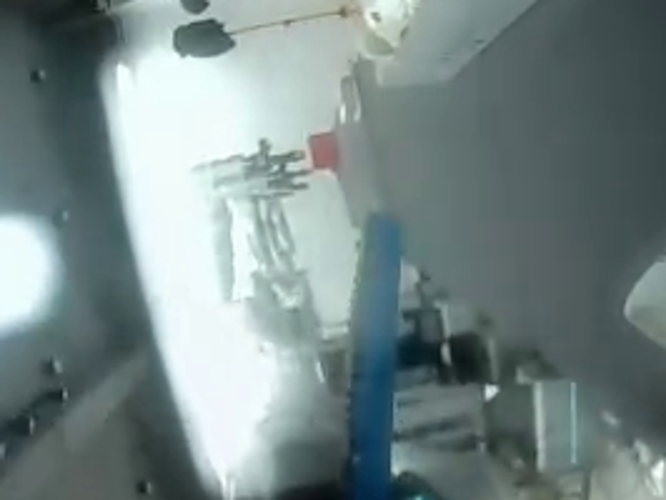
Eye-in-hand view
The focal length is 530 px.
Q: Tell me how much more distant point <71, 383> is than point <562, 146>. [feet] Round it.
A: Approximately 11 feet.
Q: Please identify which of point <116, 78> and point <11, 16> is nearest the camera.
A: It looks like point <11, 16> is nearer.
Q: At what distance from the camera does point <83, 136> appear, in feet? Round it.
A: I'd say 15 feet.
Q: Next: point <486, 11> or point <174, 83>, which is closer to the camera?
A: Looks like point <486, 11>.
